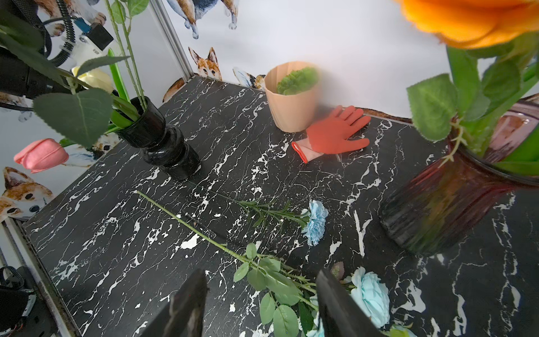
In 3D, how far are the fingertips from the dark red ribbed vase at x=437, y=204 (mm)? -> The dark red ribbed vase at x=437, y=204 is 258 millimeters away.
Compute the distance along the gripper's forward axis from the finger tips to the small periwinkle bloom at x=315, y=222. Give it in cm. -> Looks like 20.8 centimeters.
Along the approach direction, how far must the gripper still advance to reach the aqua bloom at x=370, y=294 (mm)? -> That'd be 95 millimeters.
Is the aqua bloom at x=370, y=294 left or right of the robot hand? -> I'm going with right.
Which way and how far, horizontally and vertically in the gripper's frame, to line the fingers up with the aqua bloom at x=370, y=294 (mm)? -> The alignment correction needed for the aqua bloom at x=370, y=294 in the end effector's frame is 145 millimeters right and 162 millimeters down.
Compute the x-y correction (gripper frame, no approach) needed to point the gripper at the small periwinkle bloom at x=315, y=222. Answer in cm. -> The in-plane displacement from the gripper axis to the small periwinkle bloom at x=315, y=222 amounts to 9.6 centimeters right and 14.5 centimeters down.
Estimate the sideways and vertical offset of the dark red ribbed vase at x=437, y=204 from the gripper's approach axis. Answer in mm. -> The alignment correction needed for the dark red ribbed vase at x=437, y=204 in gripper coordinates is 216 millimeters right and 51 millimeters down.
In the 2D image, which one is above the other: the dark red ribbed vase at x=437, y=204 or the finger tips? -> The dark red ribbed vase at x=437, y=204 appears above the finger tips in the 2D image.
